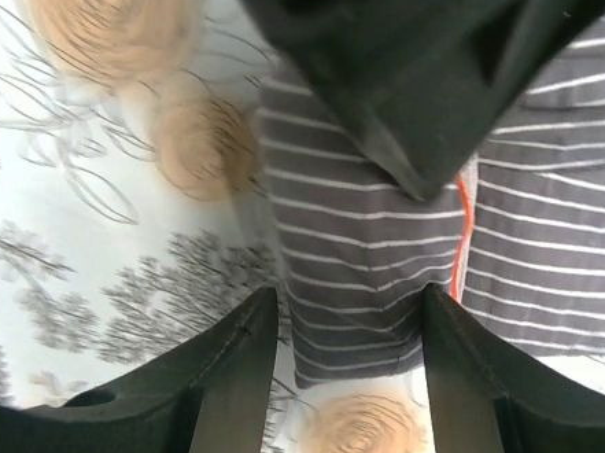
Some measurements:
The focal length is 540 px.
For point 564,405 versus point 44,371, the deeper object is point 44,371.
Point 287,29 is at a depth of 4 cm.
By my estimate, point 200,411 is 8 cm from the camera.
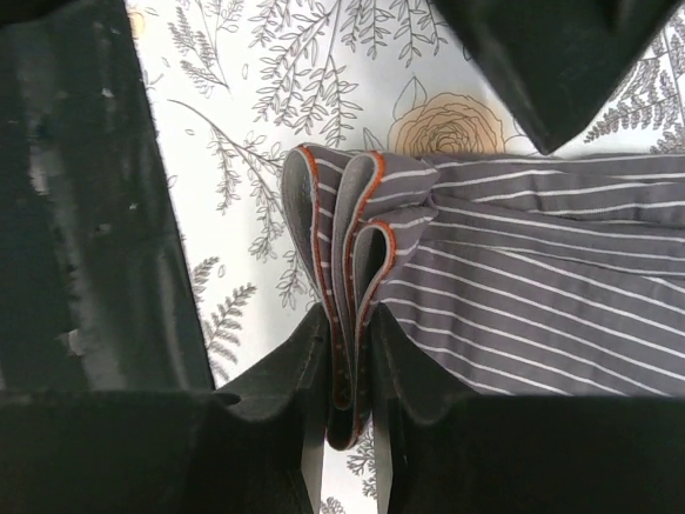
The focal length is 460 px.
Point 582,147 is at a depth of 15 cm.
By my estimate, point 680,345 is 14 cm from the camera.
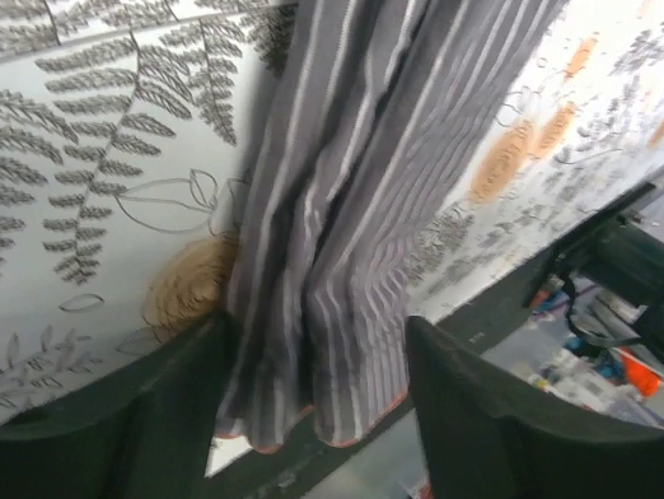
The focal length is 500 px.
Point 538,199 is at a depth of 29 cm.
By my estimate, point 486,205 is 24 cm from the camera.
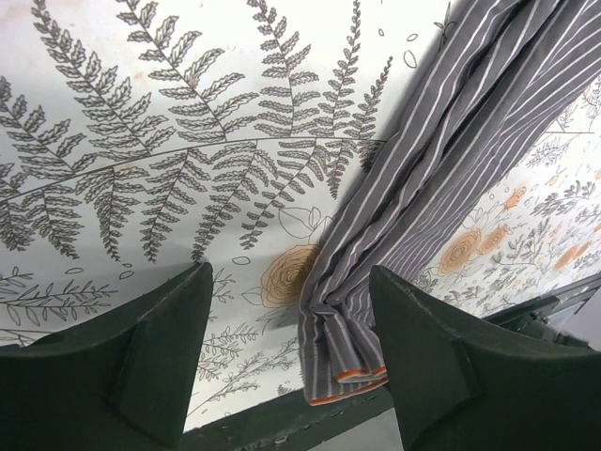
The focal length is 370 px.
Point 73,178 is at a depth of 10 cm.
By my estimate, point 242,221 is 15 cm from the camera.
